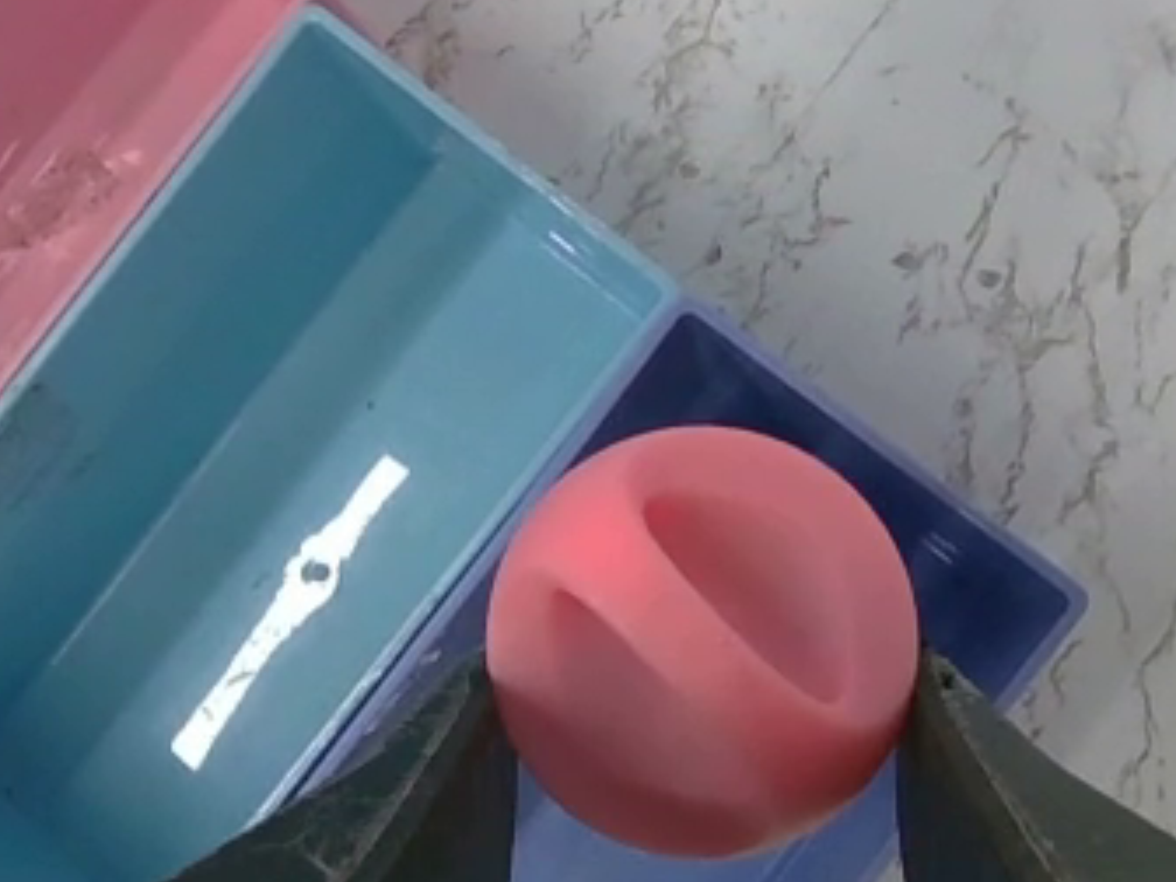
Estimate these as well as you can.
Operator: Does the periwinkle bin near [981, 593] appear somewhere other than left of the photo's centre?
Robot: yes
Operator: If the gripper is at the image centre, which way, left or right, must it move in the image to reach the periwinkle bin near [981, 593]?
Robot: right
